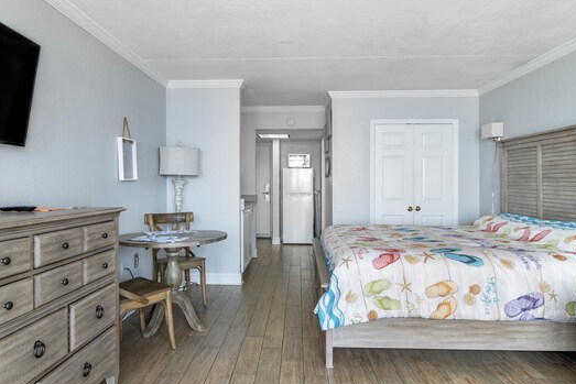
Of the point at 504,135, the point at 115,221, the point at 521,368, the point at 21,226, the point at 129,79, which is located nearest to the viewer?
the point at 21,226

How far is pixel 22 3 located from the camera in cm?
199

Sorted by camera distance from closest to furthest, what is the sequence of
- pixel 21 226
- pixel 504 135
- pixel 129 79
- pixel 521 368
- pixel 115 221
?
pixel 21 226, pixel 115 221, pixel 521 368, pixel 129 79, pixel 504 135

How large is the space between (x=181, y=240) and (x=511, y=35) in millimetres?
3069

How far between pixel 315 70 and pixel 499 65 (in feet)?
6.01

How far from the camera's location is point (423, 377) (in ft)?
7.56

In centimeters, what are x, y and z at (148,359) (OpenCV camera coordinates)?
(-96, 114, 248)

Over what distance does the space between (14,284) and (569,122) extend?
3937mm

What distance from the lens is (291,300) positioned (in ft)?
12.2

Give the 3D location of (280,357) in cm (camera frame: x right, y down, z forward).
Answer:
(-6, 114, 254)

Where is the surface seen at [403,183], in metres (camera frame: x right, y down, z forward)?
(1.48, -0.12, 4.69)

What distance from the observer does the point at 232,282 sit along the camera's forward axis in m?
4.29

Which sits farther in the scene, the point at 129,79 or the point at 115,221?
the point at 129,79

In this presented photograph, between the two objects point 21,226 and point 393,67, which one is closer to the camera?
point 21,226

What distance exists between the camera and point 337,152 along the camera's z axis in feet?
15.4

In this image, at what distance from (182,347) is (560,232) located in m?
2.89

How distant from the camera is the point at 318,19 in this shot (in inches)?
101

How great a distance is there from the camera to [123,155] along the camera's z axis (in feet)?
10.3

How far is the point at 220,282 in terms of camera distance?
4.30 m

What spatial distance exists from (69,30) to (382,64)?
2.69m

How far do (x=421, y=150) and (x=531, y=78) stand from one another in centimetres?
140

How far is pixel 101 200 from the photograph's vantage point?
2813 mm

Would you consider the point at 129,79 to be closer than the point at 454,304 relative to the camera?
No
